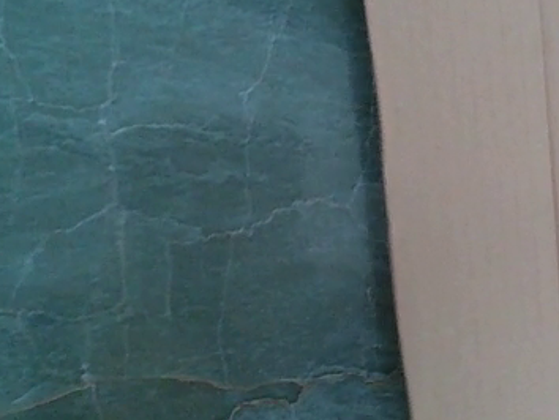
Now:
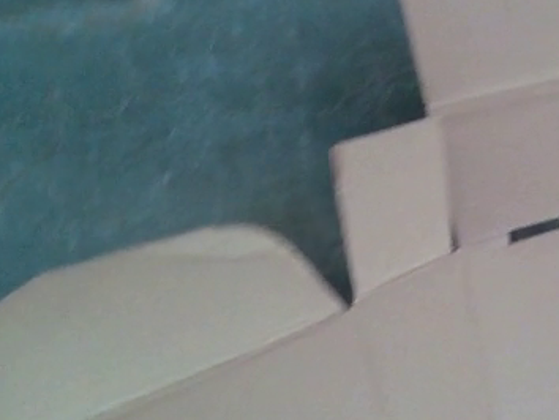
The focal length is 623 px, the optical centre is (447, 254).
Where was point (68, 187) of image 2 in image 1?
out of view
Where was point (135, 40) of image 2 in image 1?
out of view
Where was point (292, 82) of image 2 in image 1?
out of view
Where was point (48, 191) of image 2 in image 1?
out of view
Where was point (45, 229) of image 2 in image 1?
out of view
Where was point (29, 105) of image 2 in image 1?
out of view
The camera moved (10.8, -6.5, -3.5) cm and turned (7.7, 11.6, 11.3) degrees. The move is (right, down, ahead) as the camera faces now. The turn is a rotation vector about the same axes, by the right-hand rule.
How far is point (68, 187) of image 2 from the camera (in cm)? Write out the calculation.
In image 1: out of view, so can't triangulate
Depth ≈ 18.4 cm
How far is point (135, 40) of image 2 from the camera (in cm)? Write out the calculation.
In image 1: out of view, so can't triangulate
Depth ≈ 19.7 cm
